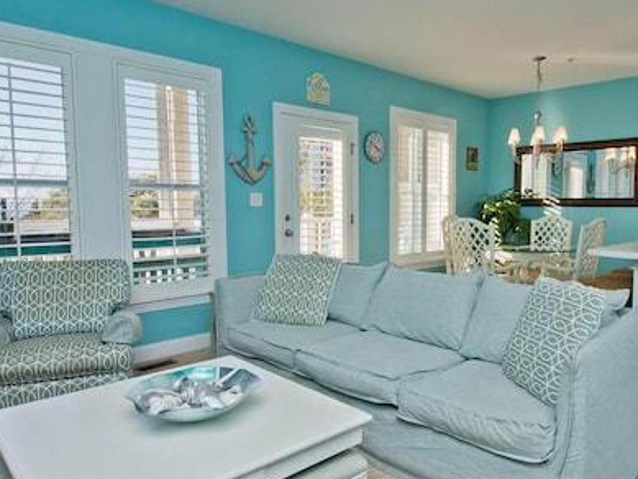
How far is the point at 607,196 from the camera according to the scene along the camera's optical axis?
5.56 m

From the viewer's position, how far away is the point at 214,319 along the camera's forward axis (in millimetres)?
3387

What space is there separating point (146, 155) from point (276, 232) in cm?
126

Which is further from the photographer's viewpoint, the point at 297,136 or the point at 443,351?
the point at 297,136

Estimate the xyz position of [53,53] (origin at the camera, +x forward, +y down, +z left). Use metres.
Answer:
(3.49, -1.19, 1.67)

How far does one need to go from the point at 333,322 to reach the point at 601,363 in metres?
1.73

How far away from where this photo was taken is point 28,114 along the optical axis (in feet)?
11.2

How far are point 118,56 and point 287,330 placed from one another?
2.28m

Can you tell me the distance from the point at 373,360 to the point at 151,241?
7.29 feet

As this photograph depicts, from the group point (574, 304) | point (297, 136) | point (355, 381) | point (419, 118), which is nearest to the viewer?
point (574, 304)

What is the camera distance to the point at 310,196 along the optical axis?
15.9 ft

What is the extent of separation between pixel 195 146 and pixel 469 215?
12.7 feet

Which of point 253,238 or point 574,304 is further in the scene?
point 253,238

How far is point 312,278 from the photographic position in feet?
10.5

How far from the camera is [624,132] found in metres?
5.37

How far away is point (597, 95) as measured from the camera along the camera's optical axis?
557 cm

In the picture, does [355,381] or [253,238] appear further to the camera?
[253,238]

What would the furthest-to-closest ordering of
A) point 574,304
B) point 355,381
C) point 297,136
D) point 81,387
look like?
point 297,136
point 81,387
point 355,381
point 574,304

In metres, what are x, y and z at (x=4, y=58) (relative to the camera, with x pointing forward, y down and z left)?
(3.34, -1.09, 1.88)

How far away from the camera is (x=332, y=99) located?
4981 mm

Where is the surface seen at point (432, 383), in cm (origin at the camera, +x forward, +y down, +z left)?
(204, 60, -47)

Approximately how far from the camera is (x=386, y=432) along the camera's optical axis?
2.15 meters

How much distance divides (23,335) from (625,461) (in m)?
3.07
